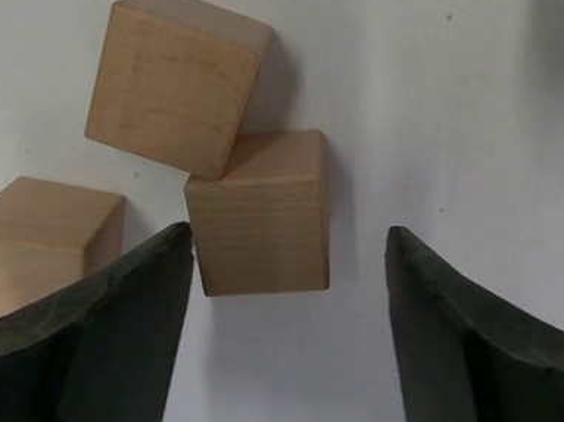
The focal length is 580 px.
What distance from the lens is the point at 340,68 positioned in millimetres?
140

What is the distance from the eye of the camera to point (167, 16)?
110mm

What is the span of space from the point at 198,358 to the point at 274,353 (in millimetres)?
24

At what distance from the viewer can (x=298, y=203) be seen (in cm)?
12.5

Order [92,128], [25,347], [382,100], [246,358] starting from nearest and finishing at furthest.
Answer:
1. [25,347]
2. [92,128]
3. [382,100]
4. [246,358]

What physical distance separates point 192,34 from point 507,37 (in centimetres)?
7.5

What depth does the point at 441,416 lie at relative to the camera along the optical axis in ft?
0.288

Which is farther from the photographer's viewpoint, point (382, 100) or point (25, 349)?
point (382, 100)

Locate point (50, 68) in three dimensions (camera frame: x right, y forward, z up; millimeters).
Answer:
(-58, 145, 36)

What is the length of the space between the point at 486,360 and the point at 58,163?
0.126 metres

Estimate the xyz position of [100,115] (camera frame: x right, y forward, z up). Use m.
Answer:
(-0.037, 0.118, 0.020)

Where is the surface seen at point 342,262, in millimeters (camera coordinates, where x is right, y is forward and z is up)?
(17, 166, -14)

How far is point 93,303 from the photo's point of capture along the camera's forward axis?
0.311 feet

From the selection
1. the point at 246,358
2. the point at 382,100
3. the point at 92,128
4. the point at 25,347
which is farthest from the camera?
the point at 246,358

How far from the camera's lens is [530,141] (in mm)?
145

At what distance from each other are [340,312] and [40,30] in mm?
112

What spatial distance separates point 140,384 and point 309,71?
80 millimetres

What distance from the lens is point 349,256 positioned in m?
0.165

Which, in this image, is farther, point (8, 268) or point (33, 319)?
point (8, 268)

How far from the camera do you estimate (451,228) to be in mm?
158

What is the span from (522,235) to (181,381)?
0.114 m

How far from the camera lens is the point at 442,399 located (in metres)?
0.086

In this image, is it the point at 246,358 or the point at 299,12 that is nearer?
the point at 299,12
